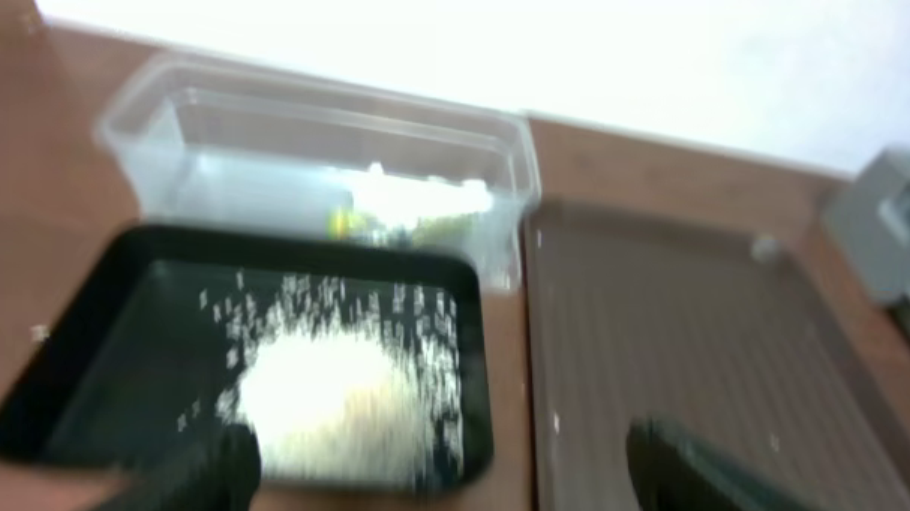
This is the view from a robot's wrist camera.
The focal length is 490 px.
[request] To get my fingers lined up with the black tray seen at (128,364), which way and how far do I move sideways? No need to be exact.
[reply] 21 cm left
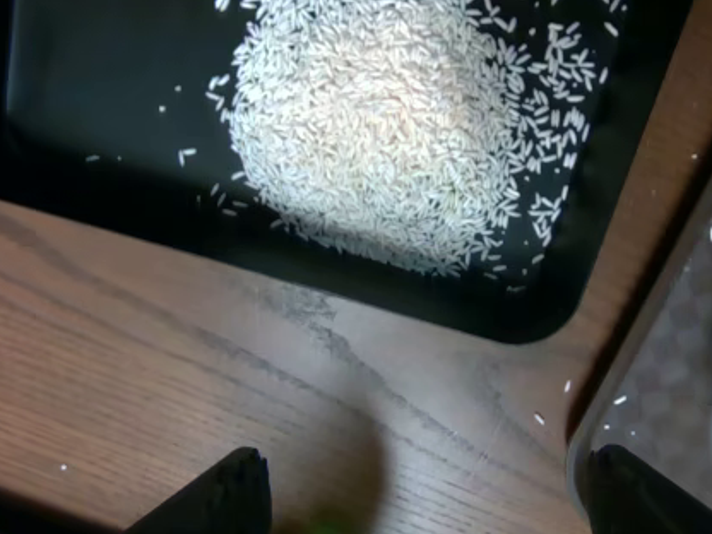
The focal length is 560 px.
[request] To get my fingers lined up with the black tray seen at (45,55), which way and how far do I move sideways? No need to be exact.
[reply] 16 cm left
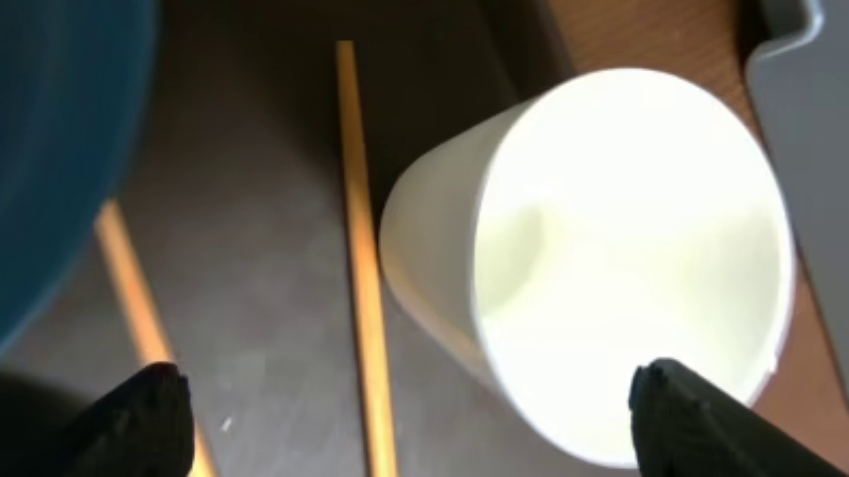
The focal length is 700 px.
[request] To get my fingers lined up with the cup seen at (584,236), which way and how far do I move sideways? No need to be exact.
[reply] 5 cm right
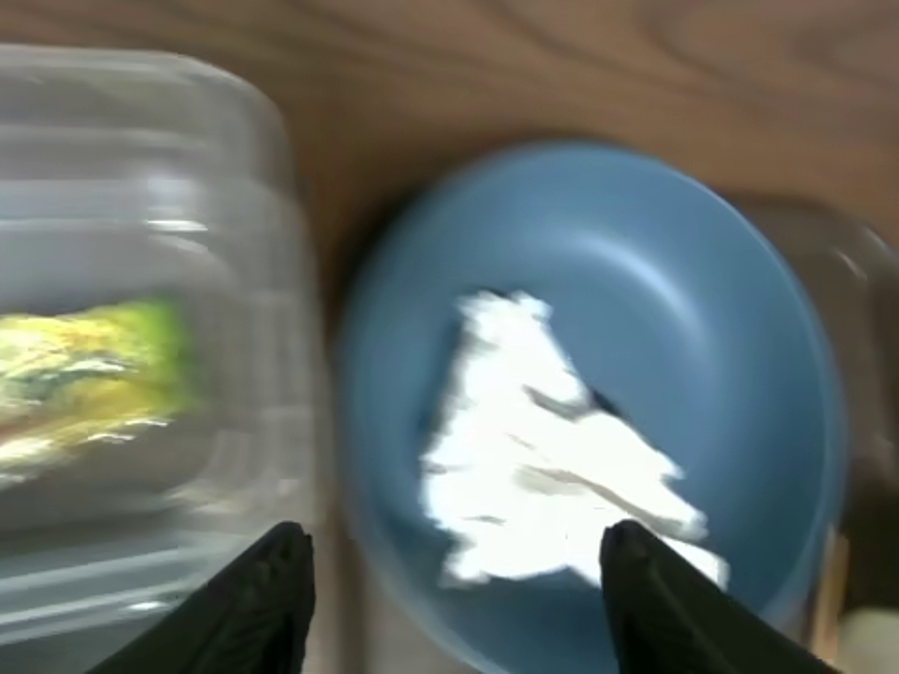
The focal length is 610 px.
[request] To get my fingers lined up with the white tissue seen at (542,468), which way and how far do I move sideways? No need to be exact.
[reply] 3 cm right
